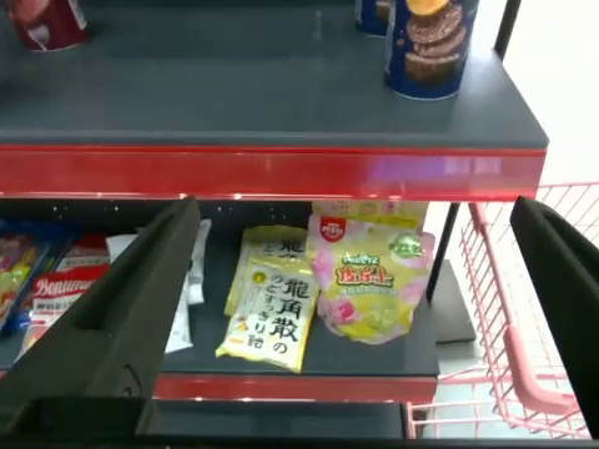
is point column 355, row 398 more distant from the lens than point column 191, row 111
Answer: Yes.
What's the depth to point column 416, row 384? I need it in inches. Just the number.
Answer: 23.8
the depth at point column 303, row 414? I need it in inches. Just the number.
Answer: 37.2
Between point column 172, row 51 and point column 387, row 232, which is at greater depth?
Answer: point column 387, row 232
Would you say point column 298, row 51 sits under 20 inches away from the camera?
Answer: Yes.
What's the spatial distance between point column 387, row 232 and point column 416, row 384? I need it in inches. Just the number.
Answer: 9.7
